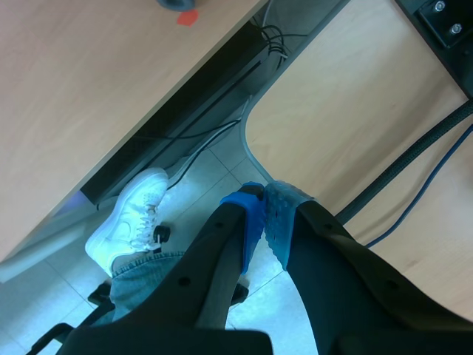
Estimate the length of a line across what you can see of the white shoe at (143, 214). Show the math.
True span ≈ 24.9 cm
Edges: (105, 270), (167, 180)
Apparent span = sqrt((167 - 105)^2 + (270 - 180)^2) = 109 px
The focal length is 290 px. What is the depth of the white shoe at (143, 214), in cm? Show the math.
Depth = focal length * true span / apparent span = 290 * 24.9 / 109 = 66.2 cm
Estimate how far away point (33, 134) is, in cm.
41.6
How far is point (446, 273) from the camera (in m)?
0.387
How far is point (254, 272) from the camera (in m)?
1.260
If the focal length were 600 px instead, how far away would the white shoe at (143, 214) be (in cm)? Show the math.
Depth = focal length * true span / apparent span = 600 * 24.9 / 109 = 137.1 cm
